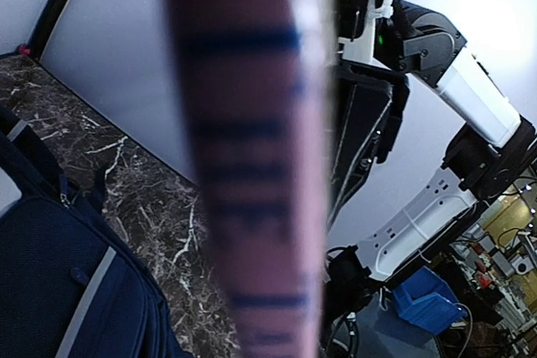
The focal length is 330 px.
**Question:** Does the right side of the frame lie nearer to the bag at 75,326 than the left side does?
1: yes
2: no
**Answer:** 2

**Question:** If this photo were flipped horizontally, which side would the zip slider at 64,184 be on, right or left?
1: right
2: left
**Answer:** 1

